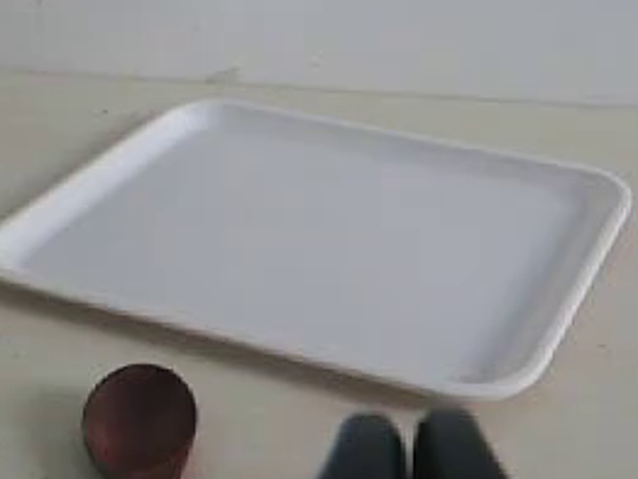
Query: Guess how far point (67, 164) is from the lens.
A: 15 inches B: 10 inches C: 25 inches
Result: C: 25 inches
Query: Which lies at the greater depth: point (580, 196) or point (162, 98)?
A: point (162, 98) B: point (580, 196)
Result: A: point (162, 98)
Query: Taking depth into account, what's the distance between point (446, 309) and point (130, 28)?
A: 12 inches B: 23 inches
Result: A: 12 inches
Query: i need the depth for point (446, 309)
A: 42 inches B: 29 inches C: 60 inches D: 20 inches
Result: D: 20 inches
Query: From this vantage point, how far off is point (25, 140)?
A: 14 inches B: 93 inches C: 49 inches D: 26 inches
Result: D: 26 inches
